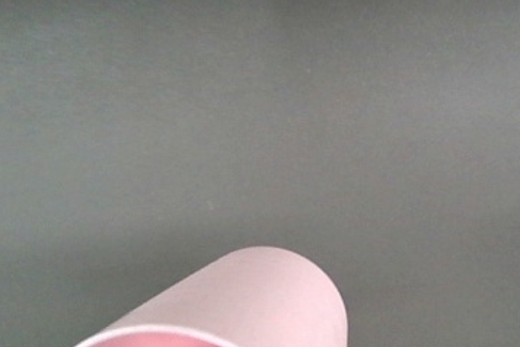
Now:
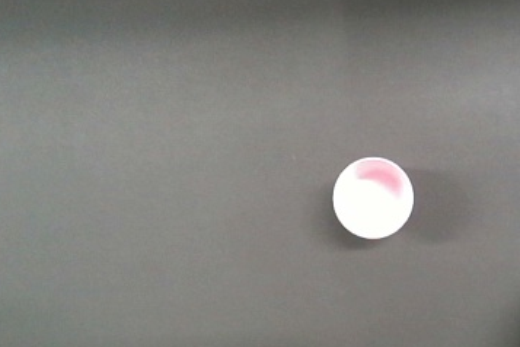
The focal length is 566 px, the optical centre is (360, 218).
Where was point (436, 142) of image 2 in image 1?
[425, 170]
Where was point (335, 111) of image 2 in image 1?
[270, 131]
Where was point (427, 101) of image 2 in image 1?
[409, 109]
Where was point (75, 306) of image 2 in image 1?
out of view
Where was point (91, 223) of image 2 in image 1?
out of view
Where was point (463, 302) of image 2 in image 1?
out of view
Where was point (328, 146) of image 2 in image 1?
[263, 185]
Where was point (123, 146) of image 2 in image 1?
out of view
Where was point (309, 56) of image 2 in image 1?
[221, 45]
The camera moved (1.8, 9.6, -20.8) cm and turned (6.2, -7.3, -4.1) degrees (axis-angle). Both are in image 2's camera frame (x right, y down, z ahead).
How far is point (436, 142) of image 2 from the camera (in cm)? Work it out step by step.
Same point in image 1: (425, 170)
Lens distortion: small
With the camera's turn undone = (425, 170) rotated by (-6.2, 7.3, 4.1) degrees = (500, 238)
Disparity in y = 238 − 142 = 96 px
Pixels from centre = 238 − 218 = 20 px
Depth = (focal length × move down − pixels from centre × move ahead) ÷ disparity = (566 × 9.6 − 20 × (-20.8)) ÷ 96 = (5433.6 − (-416)) ÷ 96 = 5849.6 ÷ 96 = 60.9 cm
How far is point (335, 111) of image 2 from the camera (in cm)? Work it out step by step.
Same point in image 1: (270, 131)
Lens distortion: small
With the camera's turn undone = (270, 131) rotated by (-6.2, 7.3, 4.1) degrees = (348, 190)
Disparity in y = 190 − 111 = 79 px
Pixels from centre = 190 − 218 = -28 px
Depth = (focal length × move down − pixels from centre × move ahead) ÷ disparity = (566 × 9.6 − (-28) × (-20.8)) ÷ 79 = (5433.6 − 582.4) ÷ 79 = 4851.2 ÷ 79 = 61.4 cm
